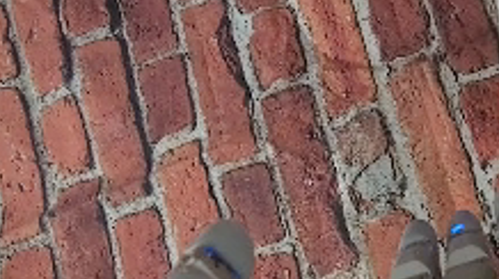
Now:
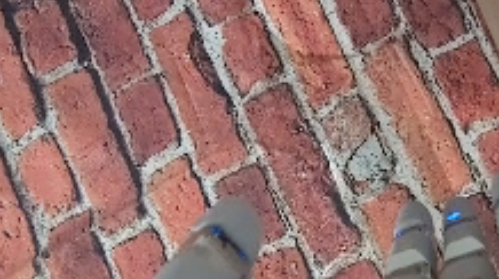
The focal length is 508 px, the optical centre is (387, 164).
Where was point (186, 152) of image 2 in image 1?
[199, 137]
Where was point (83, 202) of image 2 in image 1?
[94, 169]
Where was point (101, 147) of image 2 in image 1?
[119, 118]
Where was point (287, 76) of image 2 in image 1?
[309, 78]
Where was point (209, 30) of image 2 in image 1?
[239, 18]
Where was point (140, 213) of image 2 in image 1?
[146, 191]
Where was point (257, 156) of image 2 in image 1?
[266, 155]
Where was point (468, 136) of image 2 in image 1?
[485, 172]
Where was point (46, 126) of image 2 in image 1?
[71, 88]
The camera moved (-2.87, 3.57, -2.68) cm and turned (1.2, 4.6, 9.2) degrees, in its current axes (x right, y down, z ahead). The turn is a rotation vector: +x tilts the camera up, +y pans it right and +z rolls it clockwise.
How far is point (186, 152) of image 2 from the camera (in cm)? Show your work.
Match in image 1: (199, 137)
Lens distortion: small
Without the rotation = (199, 137) rotated by (-1.2, -4.6, -9.2) degrees = (150, 182)
Shift in x = 150 - 186 = -36 px
Pixels from centre = 150 - 387 = -237 px
Depth = (focal length * move right - pixels from centre * move ahead) / shift = (508 * (-2.87) - (-237) * (-2.68)) / (-36) = (-1457.96 - 635.16) / (-36) = -2093.12 / (-36) = 58.1 cm
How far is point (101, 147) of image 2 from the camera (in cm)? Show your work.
Match in image 1: (119, 118)
Lens distortion: small
Without the rotation = (119, 118) rotated by (-1.2, -4.6, -9.2) degrees = (62, 176)
Shift in x = 62 - 101 = -39 px
Pixels from centre = 62 - 387 = -325 px
Depth = (focal length * move right - pixels from centre * move ahead) / shift = (508 * (-2.87) - (-325) * (-2.68)) / (-39) = (-1457.96 - 871) / (-39) = -2328.96 / (-39) = 59.7 cm
